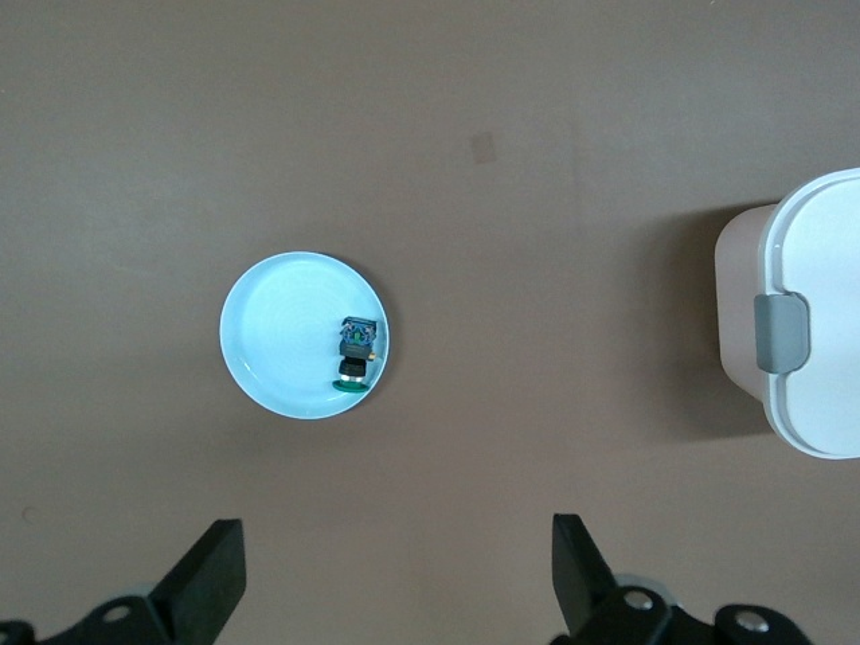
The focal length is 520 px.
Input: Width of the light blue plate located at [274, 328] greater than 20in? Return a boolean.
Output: false
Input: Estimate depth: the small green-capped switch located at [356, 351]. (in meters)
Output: about 0.550m
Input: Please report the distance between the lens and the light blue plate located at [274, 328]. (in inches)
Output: about 22.8in
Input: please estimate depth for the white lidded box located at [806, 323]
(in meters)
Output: about 0.406m
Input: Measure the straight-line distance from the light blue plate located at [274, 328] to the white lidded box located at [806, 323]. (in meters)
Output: about 0.501m
